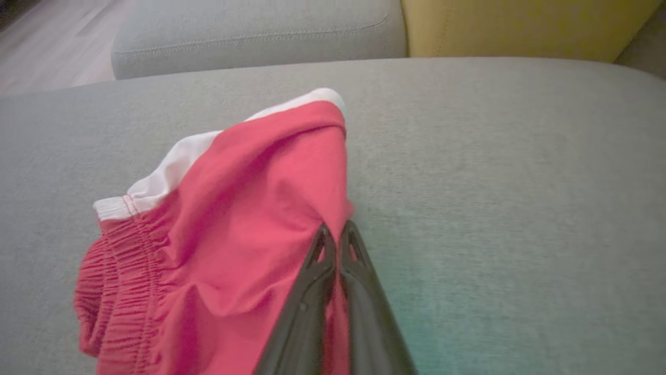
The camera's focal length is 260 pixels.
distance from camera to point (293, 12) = 41 centimeters
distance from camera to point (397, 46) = 43 centimeters
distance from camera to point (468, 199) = 18 centimeters
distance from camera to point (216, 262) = 14 centimeters
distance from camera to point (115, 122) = 26 centimeters
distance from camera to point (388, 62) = 28 centimeters
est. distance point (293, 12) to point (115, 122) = 32 centimeters
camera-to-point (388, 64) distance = 28 centimeters
